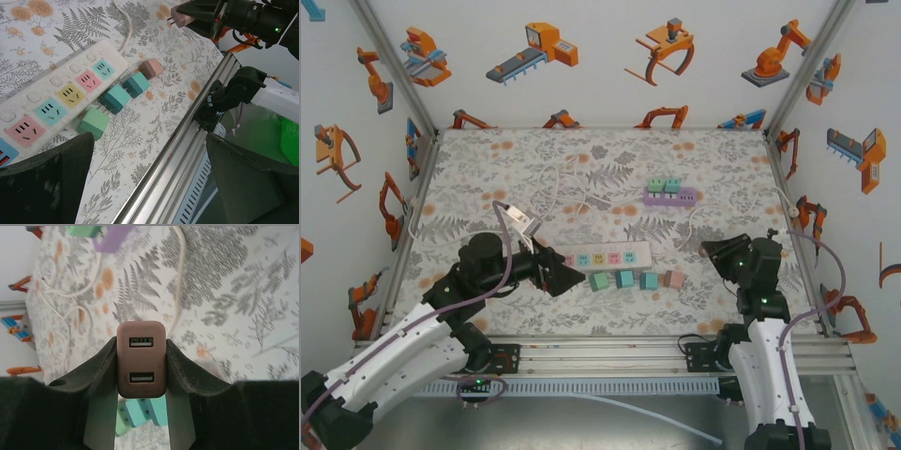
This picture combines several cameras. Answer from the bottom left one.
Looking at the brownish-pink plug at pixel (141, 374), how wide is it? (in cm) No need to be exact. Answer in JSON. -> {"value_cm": 2}
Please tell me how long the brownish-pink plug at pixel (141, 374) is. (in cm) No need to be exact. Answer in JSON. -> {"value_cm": 4}
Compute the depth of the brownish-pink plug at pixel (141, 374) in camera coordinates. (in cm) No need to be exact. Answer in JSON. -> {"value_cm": 11}
